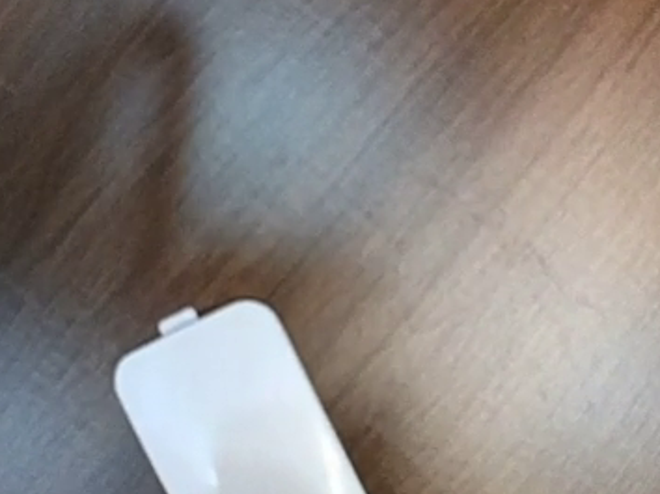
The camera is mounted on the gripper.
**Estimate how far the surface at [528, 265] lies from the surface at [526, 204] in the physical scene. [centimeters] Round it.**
1 centimeter

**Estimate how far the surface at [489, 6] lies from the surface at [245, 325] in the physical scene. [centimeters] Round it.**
6 centimeters

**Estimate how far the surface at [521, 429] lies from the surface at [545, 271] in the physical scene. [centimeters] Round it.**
3 centimeters

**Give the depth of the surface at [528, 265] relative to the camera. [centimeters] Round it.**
10 centimeters

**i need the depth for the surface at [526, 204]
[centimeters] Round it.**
10 centimeters

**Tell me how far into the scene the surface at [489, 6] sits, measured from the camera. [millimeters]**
96 millimeters

